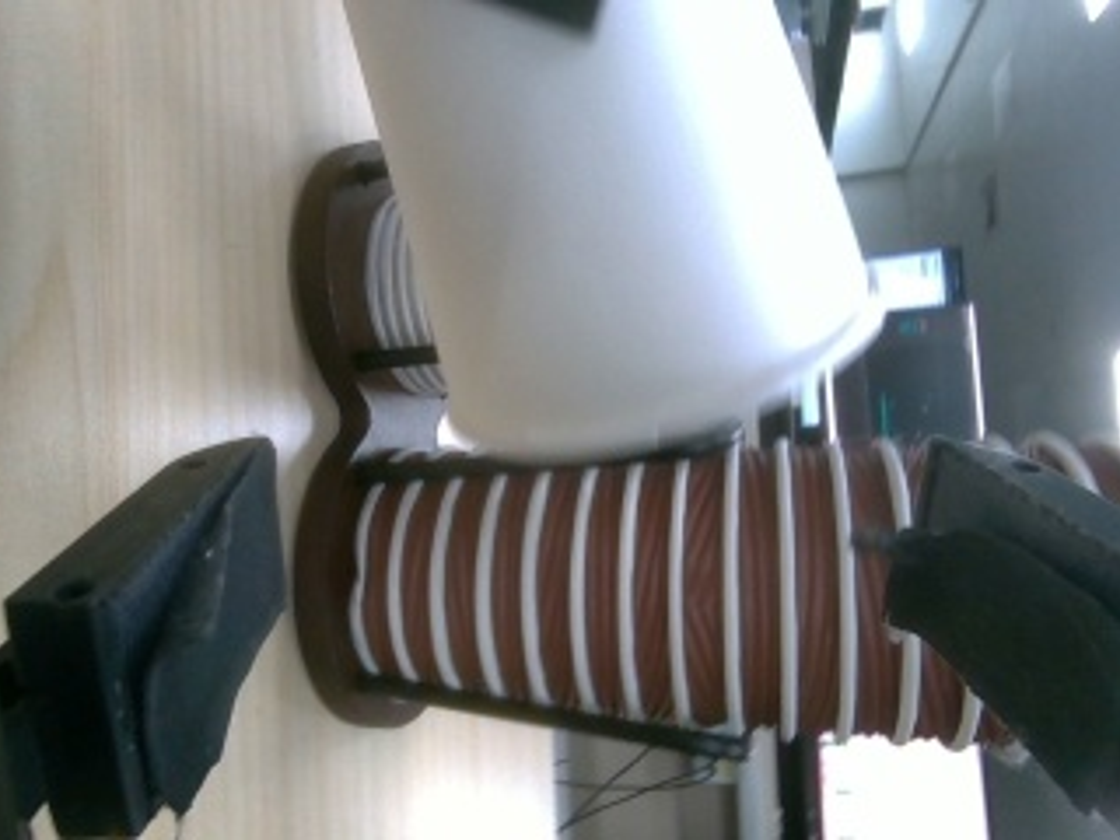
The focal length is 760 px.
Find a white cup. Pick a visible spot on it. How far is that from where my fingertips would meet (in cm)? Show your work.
Where the fingertips would meet: at (580, 464), depth ~ 11.2 cm
White cup: at (603, 211), depth ~ 10.2 cm
Forward = object depth - fingertip depth = 10.2 - 11.2 = -1.0 cm
Right of the fingertips ~ 0.2 cm
Down from the fingertips ~ -3.5 cm
Total distance = sqrt(forward**2 + right**2 + down**2) = sqrt((-1.0)**2 + 0.2**2 + (-3.5)**2) = 3.6 cm
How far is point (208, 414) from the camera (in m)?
0.211
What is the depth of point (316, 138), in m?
0.265
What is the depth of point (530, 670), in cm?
21.2
